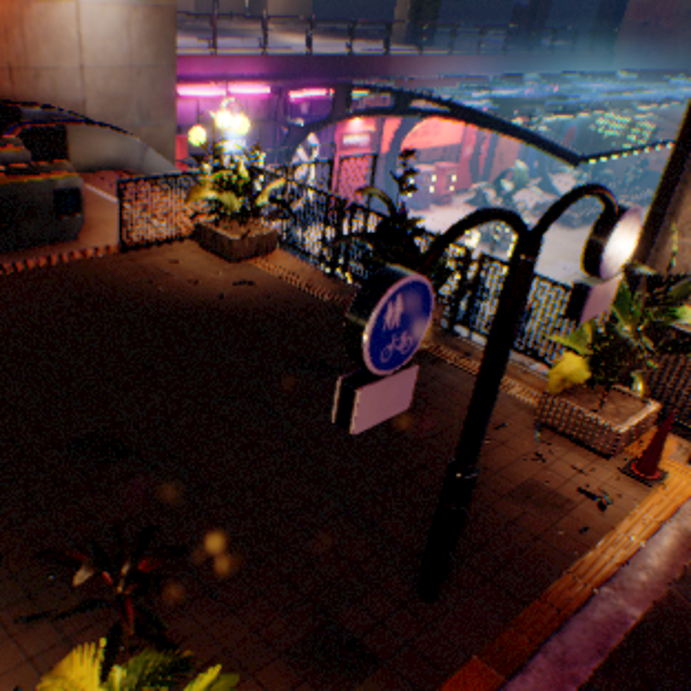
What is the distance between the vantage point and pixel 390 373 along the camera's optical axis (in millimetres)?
3901

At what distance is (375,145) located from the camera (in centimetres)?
3621

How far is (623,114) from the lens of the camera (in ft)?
98.7

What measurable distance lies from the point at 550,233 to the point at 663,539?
33.4m

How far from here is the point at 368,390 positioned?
3806 millimetres

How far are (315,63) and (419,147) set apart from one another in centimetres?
875

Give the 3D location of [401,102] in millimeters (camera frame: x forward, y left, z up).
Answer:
(25764, -1808, 7962)

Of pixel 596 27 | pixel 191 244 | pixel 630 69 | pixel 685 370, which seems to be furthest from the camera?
pixel 596 27

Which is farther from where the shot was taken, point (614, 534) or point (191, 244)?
point (191, 244)

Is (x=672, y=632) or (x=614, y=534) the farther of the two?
(x=614, y=534)

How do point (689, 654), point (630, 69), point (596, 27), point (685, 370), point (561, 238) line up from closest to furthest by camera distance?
point (689, 654), point (685, 370), point (561, 238), point (630, 69), point (596, 27)

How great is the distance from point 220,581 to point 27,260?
25.1 feet

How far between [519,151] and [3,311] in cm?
4135

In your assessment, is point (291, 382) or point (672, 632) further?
point (291, 382)

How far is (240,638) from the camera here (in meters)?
5.28

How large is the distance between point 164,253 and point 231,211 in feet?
4.41

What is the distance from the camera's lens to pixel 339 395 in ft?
12.6

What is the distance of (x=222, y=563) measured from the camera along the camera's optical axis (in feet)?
19.7

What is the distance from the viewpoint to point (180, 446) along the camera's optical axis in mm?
7470

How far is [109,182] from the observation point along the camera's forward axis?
1557 cm

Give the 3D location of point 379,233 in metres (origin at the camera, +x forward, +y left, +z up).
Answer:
(10.25, -0.44, 1.47)

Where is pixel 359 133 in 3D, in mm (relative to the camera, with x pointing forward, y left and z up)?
(34858, -528, 9467)

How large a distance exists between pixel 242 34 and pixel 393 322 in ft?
163
